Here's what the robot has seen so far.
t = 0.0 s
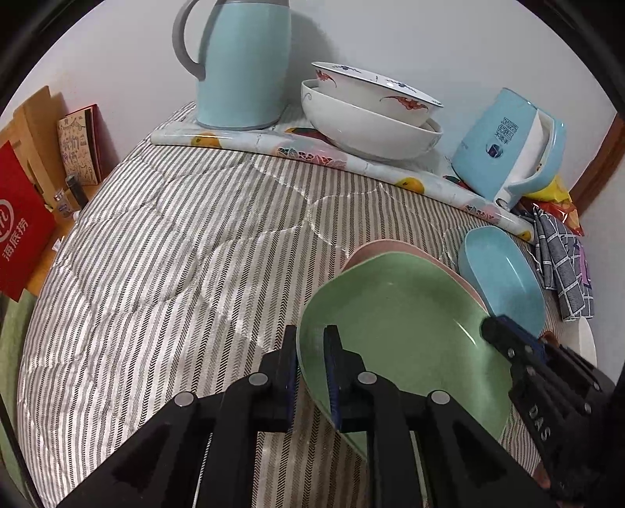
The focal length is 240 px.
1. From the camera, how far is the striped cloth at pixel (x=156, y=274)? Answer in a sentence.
The striped cloth at pixel (x=156, y=274) sits 15.7 cm from the camera.
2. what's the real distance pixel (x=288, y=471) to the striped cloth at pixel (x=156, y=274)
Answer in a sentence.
Measured in 3D, the distance from pixel (x=288, y=471) to the striped cloth at pixel (x=156, y=274) is 16.6 cm.
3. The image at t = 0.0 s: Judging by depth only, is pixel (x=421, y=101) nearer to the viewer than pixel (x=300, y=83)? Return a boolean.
true
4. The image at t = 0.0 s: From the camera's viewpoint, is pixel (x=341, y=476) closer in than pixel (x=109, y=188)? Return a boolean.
true
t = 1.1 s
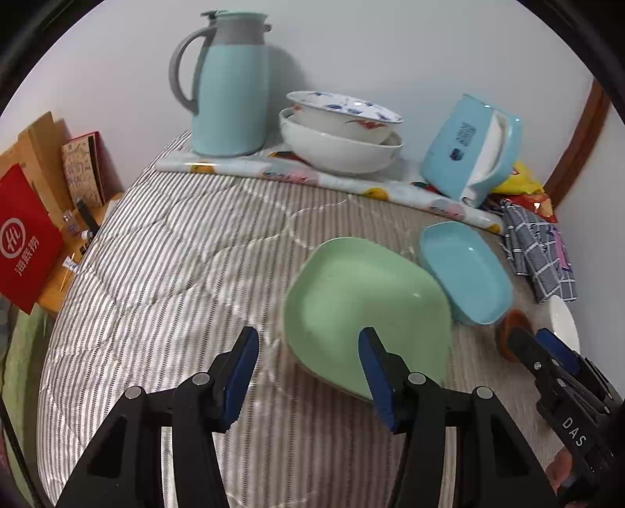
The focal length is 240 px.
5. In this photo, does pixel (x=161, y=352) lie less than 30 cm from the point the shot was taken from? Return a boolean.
true
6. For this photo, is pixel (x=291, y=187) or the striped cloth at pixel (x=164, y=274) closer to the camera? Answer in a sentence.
Out of pixel (x=291, y=187) and the striped cloth at pixel (x=164, y=274), closest to the camera is the striped cloth at pixel (x=164, y=274).
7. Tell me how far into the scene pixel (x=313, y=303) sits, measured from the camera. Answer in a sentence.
The depth at pixel (x=313, y=303) is 20.6 cm.
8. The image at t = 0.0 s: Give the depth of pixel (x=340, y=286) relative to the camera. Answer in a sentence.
Pixel (x=340, y=286) is at a depth of 14.0 cm.
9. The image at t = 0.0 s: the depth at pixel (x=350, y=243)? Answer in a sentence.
The camera is separated from pixel (x=350, y=243) by 20.4 cm.
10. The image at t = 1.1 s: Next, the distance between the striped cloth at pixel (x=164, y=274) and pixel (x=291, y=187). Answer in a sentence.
The distance of the striped cloth at pixel (x=164, y=274) from pixel (x=291, y=187) is about 19.5 cm.
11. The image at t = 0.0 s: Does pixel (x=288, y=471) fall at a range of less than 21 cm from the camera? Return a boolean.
true
